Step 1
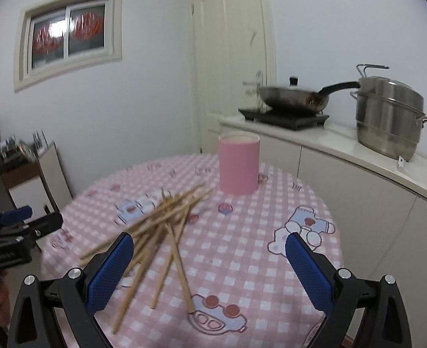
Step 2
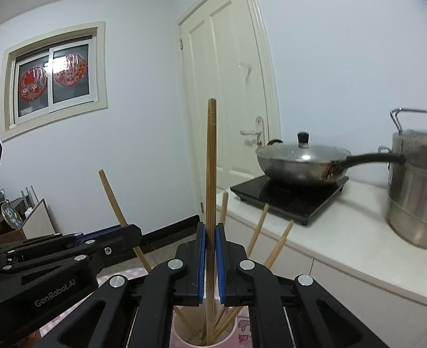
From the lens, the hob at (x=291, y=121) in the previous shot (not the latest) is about 570 millimetres away.
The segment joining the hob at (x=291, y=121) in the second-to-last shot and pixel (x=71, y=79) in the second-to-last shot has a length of 1629 millimetres.
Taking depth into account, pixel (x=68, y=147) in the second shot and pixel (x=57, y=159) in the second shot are 133 millimetres apart.
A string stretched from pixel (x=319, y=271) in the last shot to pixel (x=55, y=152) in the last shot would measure 1691 millimetres.
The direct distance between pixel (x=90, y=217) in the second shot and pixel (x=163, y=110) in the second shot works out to 1109 millimetres.
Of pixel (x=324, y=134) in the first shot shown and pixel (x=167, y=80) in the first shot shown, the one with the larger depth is pixel (x=167, y=80) in the first shot shown.
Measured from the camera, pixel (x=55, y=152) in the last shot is 1079 millimetres away.
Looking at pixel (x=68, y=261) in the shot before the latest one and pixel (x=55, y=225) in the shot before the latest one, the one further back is pixel (x=68, y=261) in the shot before the latest one.
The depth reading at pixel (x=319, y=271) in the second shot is 306 millimetres.
